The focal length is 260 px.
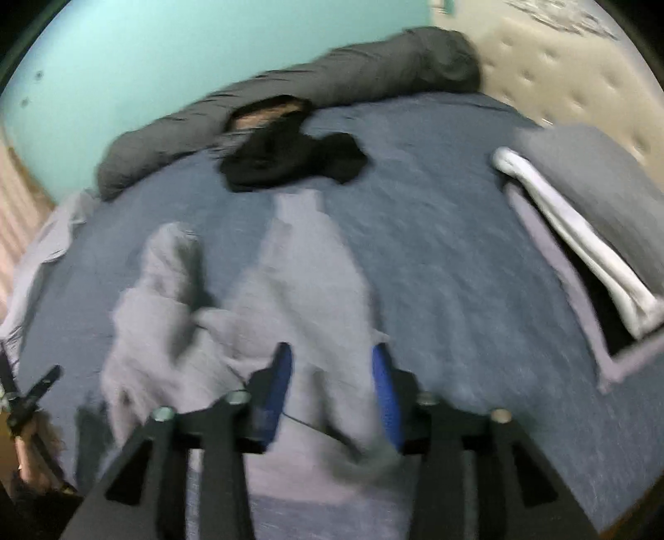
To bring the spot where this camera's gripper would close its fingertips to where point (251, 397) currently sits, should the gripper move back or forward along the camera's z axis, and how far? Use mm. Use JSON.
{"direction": "back", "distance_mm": 52}

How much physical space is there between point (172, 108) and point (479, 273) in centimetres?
142.3

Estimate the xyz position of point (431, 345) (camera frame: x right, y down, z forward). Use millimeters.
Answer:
(99, 59, 236)

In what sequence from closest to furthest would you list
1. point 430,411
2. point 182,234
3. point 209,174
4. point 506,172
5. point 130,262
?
point 430,411 → point 506,172 → point 182,234 → point 130,262 → point 209,174

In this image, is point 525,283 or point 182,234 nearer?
point 525,283

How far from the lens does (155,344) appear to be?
8.90 inches

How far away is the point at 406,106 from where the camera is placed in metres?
0.623

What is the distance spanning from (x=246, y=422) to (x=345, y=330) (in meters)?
0.198

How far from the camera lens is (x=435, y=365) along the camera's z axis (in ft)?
0.733

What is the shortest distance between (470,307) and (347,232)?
198 mm

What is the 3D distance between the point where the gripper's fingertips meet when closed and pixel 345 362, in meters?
0.122

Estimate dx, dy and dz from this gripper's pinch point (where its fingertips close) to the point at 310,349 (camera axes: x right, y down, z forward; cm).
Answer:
(-2.3, 2.9, 12.6)

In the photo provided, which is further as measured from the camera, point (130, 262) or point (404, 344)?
point (130, 262)

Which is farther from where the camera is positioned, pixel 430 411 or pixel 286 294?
pixel 286 294

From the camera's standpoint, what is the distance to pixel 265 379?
0.285ft

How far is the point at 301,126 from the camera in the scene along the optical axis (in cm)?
64.0

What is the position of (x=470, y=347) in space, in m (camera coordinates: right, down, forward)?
(0.138, 0.061, 0.222)

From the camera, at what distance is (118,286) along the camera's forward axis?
1.397 feet

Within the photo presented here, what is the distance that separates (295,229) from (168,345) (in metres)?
0.237

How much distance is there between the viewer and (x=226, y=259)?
38.6cm

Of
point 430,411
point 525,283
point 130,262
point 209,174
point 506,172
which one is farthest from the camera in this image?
point 209,174

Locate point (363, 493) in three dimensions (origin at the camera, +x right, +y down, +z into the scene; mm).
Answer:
(26, 174, 161)

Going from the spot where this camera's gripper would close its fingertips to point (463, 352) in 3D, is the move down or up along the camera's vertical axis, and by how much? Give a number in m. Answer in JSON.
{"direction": "down", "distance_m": 0.028}

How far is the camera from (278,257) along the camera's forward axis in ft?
1.155

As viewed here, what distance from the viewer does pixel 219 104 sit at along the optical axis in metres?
0.732

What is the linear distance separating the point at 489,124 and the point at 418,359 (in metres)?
0.630

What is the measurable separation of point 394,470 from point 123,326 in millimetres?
344
